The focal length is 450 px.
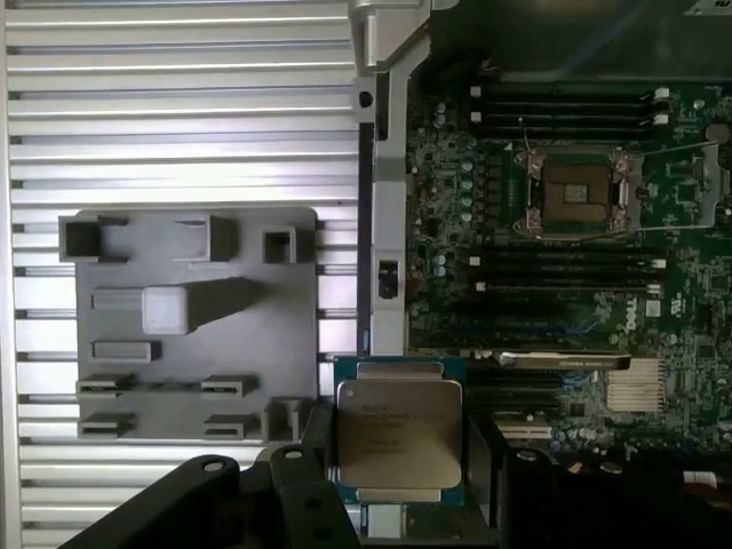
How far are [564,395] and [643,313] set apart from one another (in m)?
0.095

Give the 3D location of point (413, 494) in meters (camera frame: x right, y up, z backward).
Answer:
(0.015, -0.066, -0.137)

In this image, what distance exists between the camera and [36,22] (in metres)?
0.400

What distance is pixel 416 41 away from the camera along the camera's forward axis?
0.240 metres

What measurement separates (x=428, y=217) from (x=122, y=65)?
0.999 feet

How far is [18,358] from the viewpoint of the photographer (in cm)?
41.3

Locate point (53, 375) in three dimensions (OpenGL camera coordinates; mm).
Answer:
(-288, -89, -411)

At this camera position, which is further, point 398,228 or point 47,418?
point 47,418

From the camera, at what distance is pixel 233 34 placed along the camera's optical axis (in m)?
0.394

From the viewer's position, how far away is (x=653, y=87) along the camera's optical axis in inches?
14.46

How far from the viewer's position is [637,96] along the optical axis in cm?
36.7

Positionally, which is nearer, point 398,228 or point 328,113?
point 398,228

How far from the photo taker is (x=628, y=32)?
0.960 feet

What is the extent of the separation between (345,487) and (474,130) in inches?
12.43

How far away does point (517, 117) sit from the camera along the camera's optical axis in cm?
37.2

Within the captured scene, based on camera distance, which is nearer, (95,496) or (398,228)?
(398,228)

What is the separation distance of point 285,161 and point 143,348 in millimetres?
206
